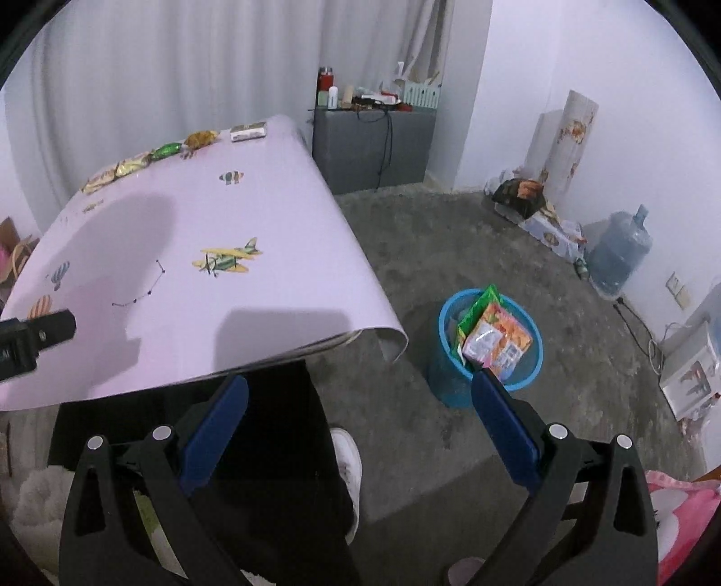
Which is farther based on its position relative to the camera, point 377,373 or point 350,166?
point 350,166

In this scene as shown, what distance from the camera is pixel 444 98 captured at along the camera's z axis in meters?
1.082

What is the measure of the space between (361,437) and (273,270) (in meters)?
0.504

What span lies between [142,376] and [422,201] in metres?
1.292

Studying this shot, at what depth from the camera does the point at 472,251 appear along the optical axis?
3.396 ft

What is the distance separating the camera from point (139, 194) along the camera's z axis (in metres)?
0.330

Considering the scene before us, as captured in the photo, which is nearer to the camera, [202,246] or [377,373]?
[202,246]

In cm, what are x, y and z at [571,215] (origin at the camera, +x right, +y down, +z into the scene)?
(118.0, -45.6, 115.0)

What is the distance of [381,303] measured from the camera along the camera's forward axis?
0.222 m

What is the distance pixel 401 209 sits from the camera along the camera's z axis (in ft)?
3.859

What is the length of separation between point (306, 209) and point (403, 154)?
1108mm

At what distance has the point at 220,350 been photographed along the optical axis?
0.176 m

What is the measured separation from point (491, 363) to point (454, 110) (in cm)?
122.1

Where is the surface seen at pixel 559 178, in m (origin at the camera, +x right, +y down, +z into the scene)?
(1.029, -0.610, 1.045)

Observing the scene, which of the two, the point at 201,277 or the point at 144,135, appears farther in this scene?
the point at 144,135

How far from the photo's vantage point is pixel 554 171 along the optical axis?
41.21 inches

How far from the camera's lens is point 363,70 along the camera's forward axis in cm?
104.5

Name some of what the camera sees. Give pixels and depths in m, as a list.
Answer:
- round blue plastic bin (455, 365): 0.477 m
- green packet (477, 311): 0.565 m
- orange-pink packet (498, 342): 0.520 m
